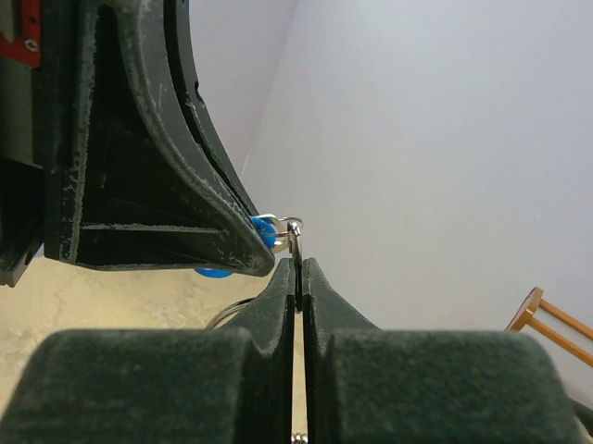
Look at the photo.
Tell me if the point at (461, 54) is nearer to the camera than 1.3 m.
Yes.

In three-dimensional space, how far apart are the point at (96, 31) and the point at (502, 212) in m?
Roughly 0.700 m.

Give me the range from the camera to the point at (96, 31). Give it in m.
I'd say 0.075 m.

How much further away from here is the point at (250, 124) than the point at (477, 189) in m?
It's 0.287 m farther away.

